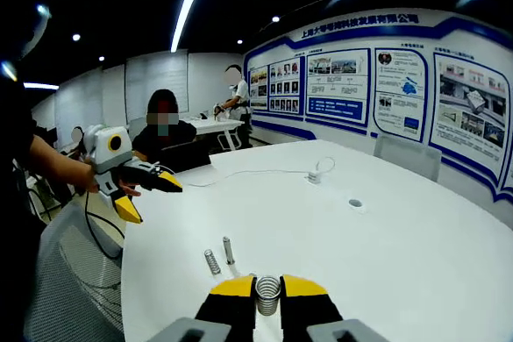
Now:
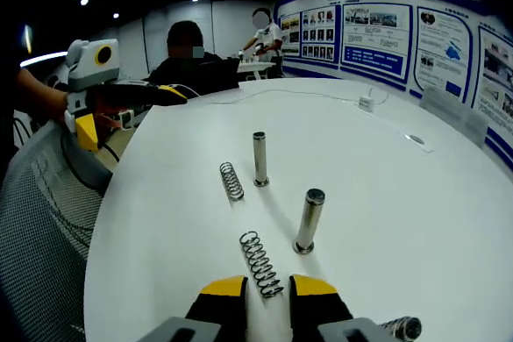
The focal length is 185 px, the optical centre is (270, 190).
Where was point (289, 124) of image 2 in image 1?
[250, 210]
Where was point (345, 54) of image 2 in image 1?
[309, 106]
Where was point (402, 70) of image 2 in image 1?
[363, 115]
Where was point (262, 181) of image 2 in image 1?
[231, 261]
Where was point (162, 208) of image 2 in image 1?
[172, 278]
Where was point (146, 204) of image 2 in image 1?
[159, 275]
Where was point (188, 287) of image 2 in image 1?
hidden
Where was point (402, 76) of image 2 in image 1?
[362, 121]
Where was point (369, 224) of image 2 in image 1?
hidden
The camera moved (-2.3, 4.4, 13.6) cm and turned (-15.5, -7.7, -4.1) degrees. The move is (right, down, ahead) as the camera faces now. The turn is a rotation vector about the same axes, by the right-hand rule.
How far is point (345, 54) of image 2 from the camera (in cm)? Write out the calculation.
In image 1: (309, 106)
Lens distortion: too large to triangulate
Depth by eye ≈ 203.4 cm
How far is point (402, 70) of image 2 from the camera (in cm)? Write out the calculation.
In image 1: (363, 115)
Lens distortion: too large to triangulate
Depth by eye ≈ 136.7 cm
